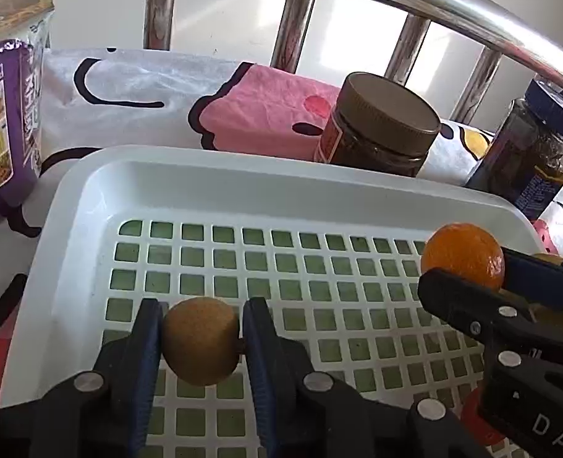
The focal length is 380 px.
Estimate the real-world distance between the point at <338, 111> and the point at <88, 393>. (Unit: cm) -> My estimate is 21.0 cm.
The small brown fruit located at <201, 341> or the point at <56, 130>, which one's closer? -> the small brown fruit located at <201, 341>
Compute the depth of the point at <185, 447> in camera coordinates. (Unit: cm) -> It's about 12.0 cm away.
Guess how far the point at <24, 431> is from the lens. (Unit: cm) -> I'd estimate 5.8 cm.
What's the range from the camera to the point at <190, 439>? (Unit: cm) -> Approximately 12.3 cm.
